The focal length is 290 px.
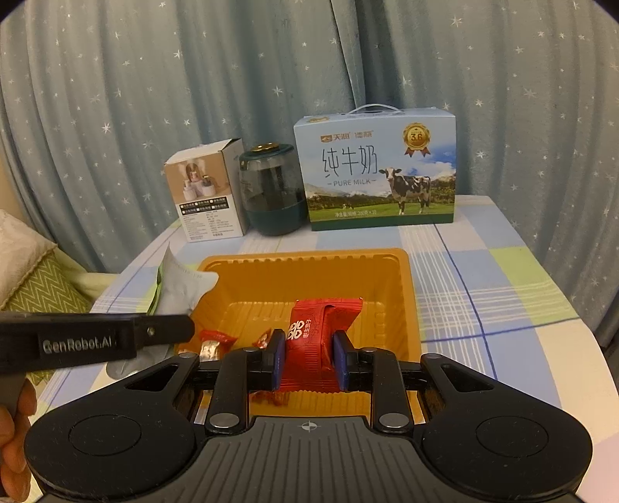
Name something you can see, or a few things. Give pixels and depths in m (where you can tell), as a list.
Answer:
- dark green jar (273,190): 0.494 m
- red snack packet (321,329): 0.139 m
- orange plastic tray (406,294): 0.277 m
- white humidifier box (207,192): 0.524 m
- cushion (35,283)
- blue milk carton (377,174): 0.467 m

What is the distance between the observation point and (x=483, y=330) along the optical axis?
0.968 ft

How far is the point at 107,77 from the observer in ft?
1.86

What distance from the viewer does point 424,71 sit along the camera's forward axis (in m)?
0.49

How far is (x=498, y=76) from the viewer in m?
0.45

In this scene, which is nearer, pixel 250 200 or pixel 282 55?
pixel 250 200

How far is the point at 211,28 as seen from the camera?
48.5cm

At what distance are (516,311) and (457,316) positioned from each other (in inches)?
3.46

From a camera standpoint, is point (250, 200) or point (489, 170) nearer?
point (250, 200)

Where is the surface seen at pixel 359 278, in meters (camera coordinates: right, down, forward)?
(0.062, 0.014, 0.351)

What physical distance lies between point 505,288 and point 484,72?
1.644 feet

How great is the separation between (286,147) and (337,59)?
9.06 inches

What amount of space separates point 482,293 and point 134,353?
0.39 m

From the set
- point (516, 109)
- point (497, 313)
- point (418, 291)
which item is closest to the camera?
point (497, 313)

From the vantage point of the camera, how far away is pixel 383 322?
33.3 cm

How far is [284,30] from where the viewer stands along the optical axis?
51.0 centimetres

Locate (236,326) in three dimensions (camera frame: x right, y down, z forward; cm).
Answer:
(-9.6, 7.8, 36.9)

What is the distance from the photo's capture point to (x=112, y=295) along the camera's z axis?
475 mm
